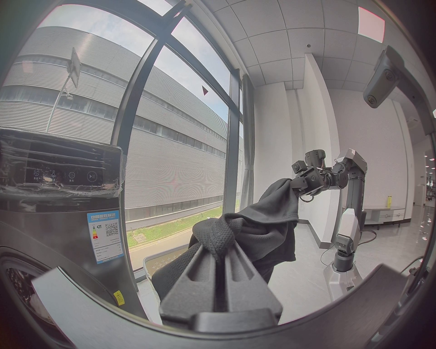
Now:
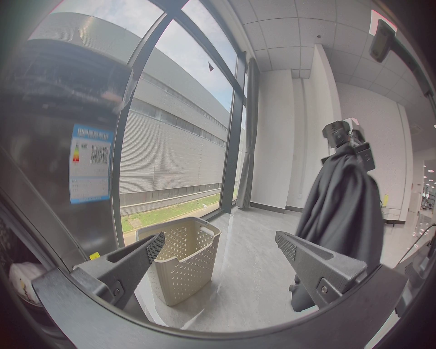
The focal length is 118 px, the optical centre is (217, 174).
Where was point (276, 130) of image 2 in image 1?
[273, 144]
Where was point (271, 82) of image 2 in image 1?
[266, 96]
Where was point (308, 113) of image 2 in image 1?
[304, 124]
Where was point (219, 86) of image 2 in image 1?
[214, 108]
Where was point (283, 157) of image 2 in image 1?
[282, 170]
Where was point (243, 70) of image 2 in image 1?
[237, 87]
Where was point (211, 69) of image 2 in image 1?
[205, 92]
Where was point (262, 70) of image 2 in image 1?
[257, 84]
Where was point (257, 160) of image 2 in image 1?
[257, 176]
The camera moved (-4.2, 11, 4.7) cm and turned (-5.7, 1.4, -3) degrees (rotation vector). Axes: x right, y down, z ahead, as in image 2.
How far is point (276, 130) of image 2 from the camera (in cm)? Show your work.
In image 1: (273, 144)
Lens distortion: too large to triangulate
Depth by eye ~ 199.2 cm
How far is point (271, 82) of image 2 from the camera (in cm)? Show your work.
In image 1: (266, 96)
Lens distortion: too large to triangulate
Depth by eye ~ 197.8 cm
